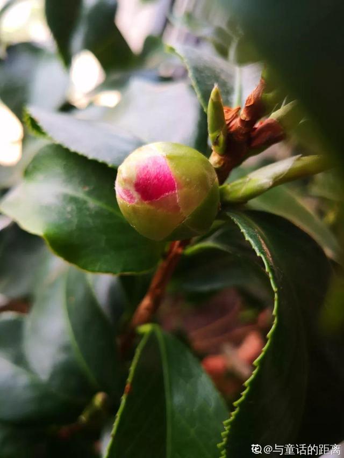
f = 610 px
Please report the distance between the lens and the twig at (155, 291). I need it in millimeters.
Around 130 mm.
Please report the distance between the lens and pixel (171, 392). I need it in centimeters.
Around 12.2 cm.
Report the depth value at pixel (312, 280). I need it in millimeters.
Around 101 mm.
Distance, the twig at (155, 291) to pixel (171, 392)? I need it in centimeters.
Around 2.1 cm.
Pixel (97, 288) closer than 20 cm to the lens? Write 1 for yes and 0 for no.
1
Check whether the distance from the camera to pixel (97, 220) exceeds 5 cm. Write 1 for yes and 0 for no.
1
